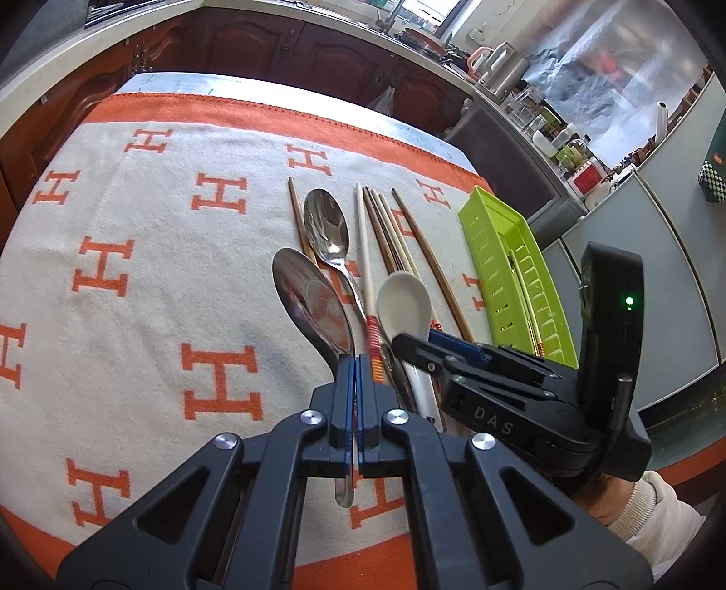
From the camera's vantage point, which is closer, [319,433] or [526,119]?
[319,433]

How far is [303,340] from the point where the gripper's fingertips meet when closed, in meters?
0.055

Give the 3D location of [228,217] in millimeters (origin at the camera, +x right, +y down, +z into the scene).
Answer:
(-98, -52, 194)

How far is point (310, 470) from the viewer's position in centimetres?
6.6

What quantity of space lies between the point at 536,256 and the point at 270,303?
1.154 ft

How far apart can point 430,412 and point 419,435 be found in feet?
0.405

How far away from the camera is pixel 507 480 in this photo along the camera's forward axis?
52 millimetres

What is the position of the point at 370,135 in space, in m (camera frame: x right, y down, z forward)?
(0.021, -0.216, 0.363)

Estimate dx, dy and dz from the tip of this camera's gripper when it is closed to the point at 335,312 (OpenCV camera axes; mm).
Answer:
(-10, -21, 6)

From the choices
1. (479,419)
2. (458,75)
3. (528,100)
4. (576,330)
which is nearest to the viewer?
(479,419)

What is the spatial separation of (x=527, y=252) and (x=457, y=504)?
1.286 feet

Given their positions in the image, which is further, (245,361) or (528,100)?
(528,100)

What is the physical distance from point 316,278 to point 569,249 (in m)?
0.810

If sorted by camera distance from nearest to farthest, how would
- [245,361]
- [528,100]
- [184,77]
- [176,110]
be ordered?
[245,361], [176,110], [184,77], [528,100]

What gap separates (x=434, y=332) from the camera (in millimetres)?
200

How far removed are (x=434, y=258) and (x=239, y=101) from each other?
12.15 inches

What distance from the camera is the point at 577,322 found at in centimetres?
58.0

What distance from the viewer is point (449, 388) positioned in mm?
116

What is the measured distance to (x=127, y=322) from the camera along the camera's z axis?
0.125 meters

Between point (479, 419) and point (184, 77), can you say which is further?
point (184, 77)

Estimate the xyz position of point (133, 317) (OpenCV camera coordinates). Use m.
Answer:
(-0.134, 0.020, 0.129)

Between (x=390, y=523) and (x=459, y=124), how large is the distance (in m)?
1.264

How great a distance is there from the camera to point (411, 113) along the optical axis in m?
0.972

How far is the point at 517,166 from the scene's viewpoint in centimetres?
76.3

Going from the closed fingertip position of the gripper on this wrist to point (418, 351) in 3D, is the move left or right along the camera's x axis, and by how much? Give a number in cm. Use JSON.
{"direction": "right", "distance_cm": 4.0}

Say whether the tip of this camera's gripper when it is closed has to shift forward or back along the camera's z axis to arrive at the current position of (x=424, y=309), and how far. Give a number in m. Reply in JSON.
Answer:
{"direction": "forward", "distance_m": 0.065}

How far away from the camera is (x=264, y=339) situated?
163mm
